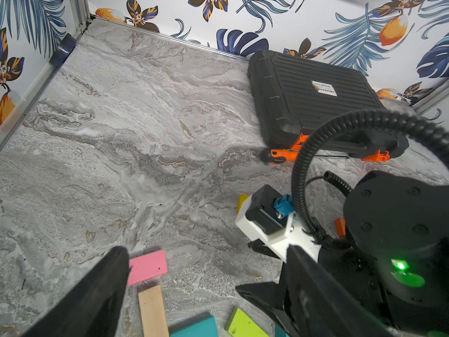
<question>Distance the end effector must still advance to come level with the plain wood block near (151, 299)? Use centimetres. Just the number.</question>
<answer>10.3</answer>
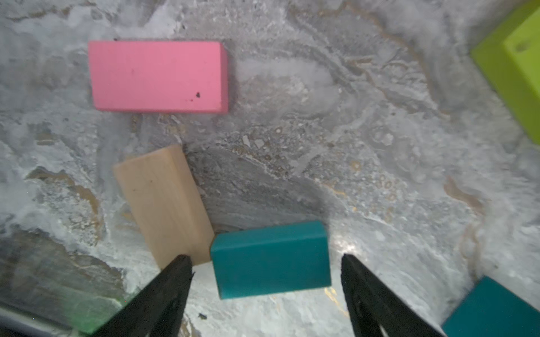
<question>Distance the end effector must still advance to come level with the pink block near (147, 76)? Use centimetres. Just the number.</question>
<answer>3.2</answer>
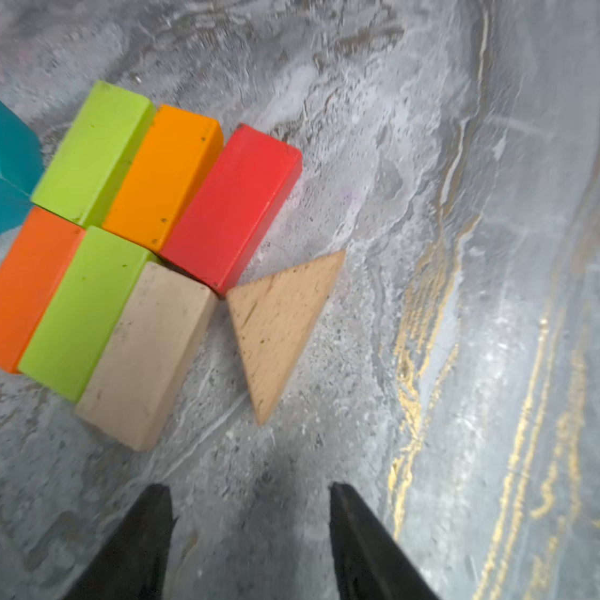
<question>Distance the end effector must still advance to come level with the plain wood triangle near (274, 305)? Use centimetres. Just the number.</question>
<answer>4.8</answer>
